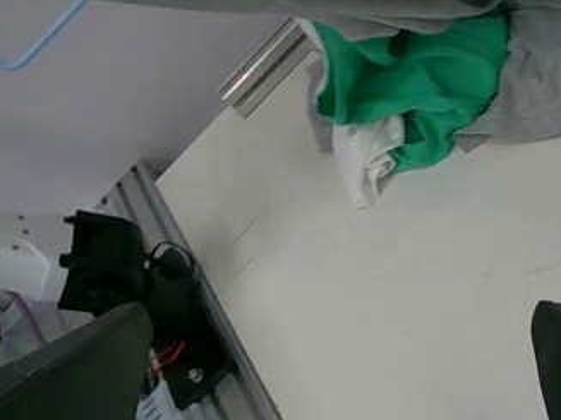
- Camera-to-spot at pixel (560, 282) range? Round it.
- 45 centimetres
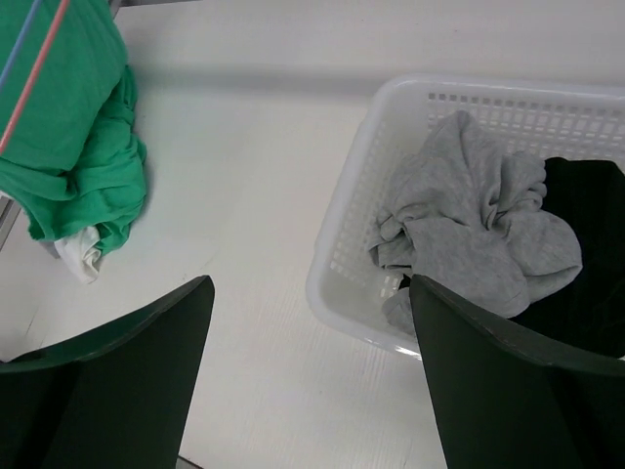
- Camera-to-spot at pixel (608, 176) range? Round it.
- 34 centimetres
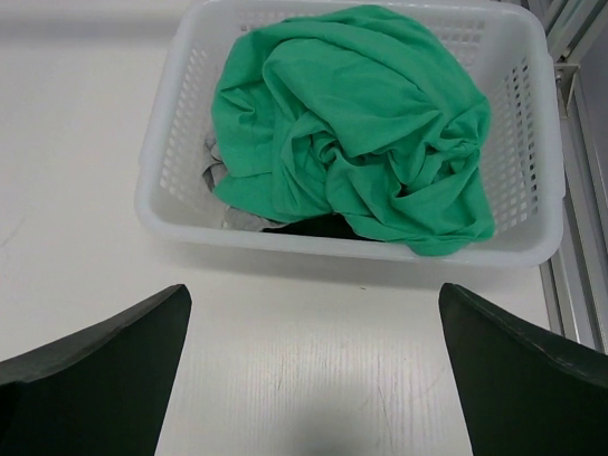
- Camera-to-spot at pixel (426, 110) range? Round it.
- 34 centimetres
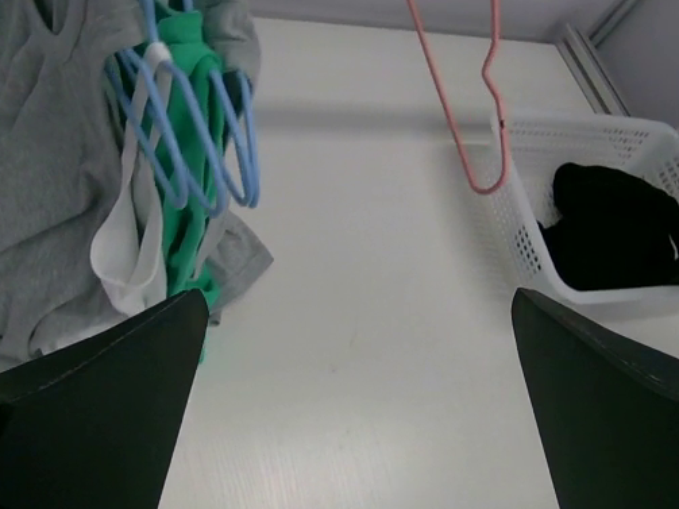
- Camera-to-spot at pixel (593, 169) range? Round it.
- 72 centimetres
